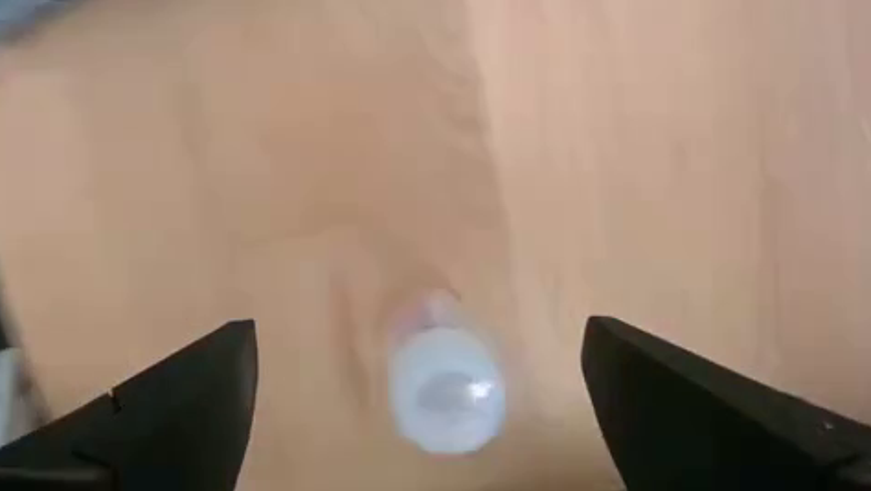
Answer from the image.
Question: How far apart sideways are the gripper tips and the translucent whitish bottle, and in what direction? No need to be exact. Spell it out.
Answer: right by two centimetres

Question: How far forward must the end effector still travel before its fingertips come level with the translucent whitish bottle? No need to be exact. Spell it out.
Answer: ten centimetres

